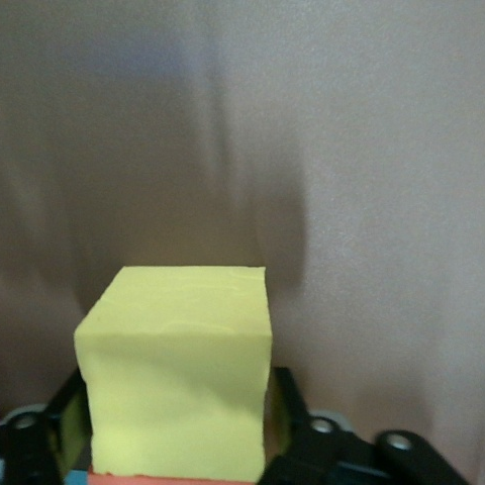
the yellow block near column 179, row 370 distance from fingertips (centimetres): 5
